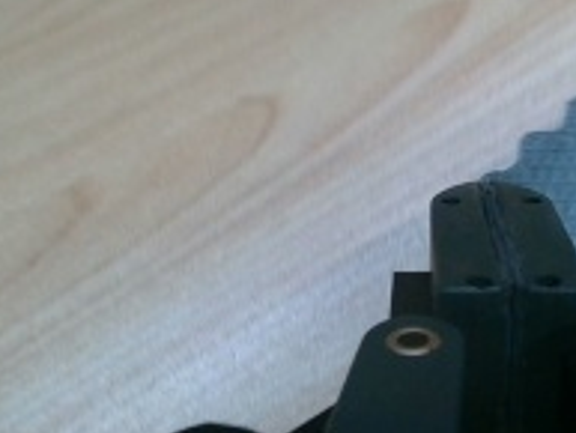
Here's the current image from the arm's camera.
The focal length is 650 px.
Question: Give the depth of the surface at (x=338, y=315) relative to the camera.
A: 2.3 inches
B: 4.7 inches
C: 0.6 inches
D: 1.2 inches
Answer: B

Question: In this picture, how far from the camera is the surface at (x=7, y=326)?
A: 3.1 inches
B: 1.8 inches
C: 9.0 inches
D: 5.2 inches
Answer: D

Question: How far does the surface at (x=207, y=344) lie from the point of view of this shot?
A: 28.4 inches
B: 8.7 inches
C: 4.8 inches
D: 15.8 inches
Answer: C

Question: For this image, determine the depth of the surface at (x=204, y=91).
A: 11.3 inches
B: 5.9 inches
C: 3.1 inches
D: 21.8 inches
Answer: B

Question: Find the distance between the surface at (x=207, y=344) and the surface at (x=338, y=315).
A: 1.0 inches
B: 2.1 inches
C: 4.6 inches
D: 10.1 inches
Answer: A

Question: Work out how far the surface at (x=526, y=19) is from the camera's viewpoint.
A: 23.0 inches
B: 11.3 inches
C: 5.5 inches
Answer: C

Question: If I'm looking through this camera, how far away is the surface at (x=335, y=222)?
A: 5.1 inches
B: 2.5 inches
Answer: A

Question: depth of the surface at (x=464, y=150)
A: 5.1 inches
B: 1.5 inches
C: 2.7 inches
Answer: A

